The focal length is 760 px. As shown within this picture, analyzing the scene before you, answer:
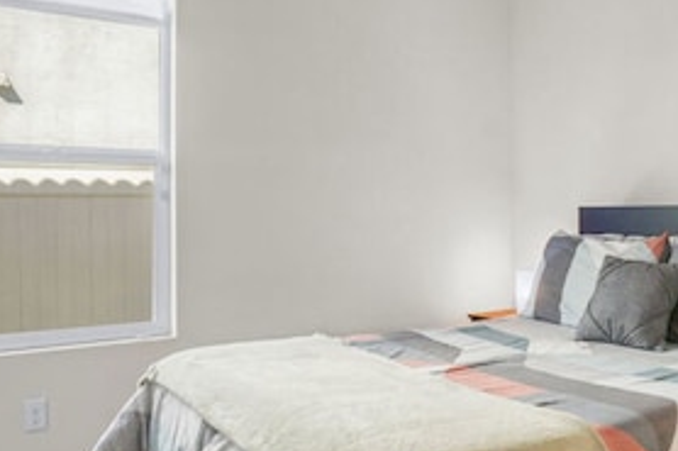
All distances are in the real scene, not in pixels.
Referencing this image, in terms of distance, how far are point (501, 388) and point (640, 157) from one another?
6.83 ft

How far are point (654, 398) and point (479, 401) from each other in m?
0.46

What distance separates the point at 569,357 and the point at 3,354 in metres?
2.24

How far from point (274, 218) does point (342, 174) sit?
44cm

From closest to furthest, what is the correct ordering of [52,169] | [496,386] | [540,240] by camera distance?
[496,386] → [52,169] → [540,240]

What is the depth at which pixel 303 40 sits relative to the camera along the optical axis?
3858 mm

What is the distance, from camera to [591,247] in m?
3.13

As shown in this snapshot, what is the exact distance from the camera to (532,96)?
4347 millimetres

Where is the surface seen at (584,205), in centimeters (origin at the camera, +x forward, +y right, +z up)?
(398, 135, 11)

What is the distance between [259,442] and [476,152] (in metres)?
2.94

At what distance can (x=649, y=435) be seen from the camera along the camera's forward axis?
66.9 inches

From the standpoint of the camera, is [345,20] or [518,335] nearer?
[518,335]

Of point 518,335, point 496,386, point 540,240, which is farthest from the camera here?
point 540,240

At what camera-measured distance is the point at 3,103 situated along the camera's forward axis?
337cm

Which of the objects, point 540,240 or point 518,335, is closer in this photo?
point 518,335

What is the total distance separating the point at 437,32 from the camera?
4.27 m

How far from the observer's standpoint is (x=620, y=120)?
3.75 m

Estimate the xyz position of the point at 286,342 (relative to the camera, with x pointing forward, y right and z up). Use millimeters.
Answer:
(2712, -166, -409)

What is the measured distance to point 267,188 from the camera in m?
3.77

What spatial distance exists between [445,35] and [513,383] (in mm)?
2694

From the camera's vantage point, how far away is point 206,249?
3.63 m

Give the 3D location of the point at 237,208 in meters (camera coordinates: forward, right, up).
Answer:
(3.70, -0.45, 0.08)

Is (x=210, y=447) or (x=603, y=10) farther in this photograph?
(x=603, y=10)
